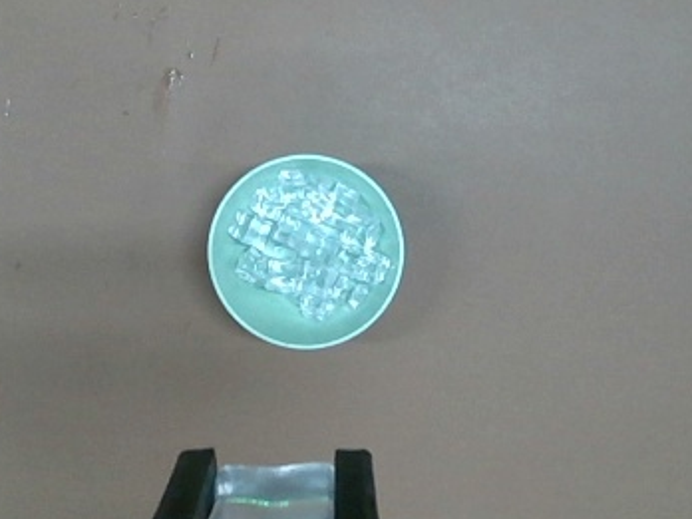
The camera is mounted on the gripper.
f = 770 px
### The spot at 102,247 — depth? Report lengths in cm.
approximately 57.6 cm

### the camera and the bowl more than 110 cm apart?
no

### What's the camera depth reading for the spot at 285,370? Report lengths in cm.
approximately 59.4 cm

